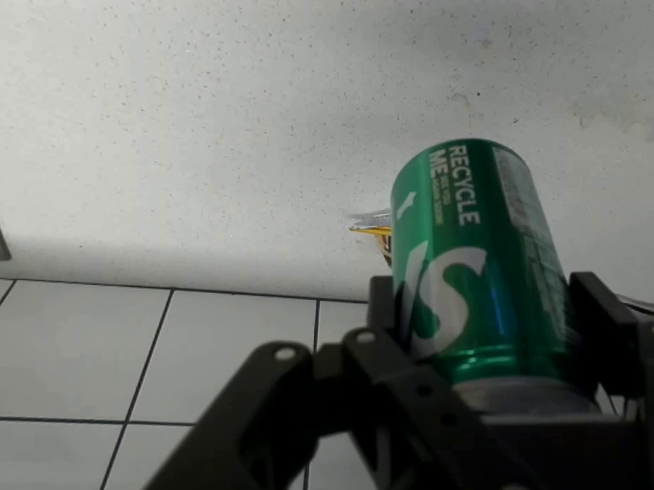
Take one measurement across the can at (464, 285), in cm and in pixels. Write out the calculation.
Actual size ~ 5.0 cm
Edge pixels: (396, 299), (561, 267)
Size in the image = sqrt((561 - 396)**2 + (299 - 267)**2) = 168 px
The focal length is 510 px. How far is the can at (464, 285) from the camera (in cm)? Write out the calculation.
Distance from the camera = focal length * actual size / size in the image = 510 * 5.0 / 168 = 15.2 cm
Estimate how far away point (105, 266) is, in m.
0.686
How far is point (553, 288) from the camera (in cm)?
14.5
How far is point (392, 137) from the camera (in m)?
0.575
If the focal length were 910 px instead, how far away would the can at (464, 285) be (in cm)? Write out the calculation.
Distance from the camera = focal length * actual size / size in the image = 910 * 5.0 / 168 = 27.1 cm
